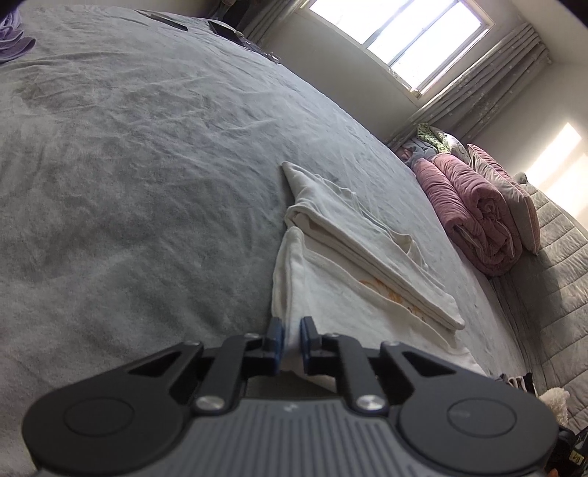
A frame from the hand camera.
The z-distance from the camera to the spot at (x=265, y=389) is 14.6 cm.
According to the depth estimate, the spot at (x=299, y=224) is 27.6 cm from the camera.
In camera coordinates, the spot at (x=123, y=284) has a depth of 13.7 cm.
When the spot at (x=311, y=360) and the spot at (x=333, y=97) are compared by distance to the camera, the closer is the spot at (x=311, y=360).
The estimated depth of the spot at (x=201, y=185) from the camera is 22.6 cm.
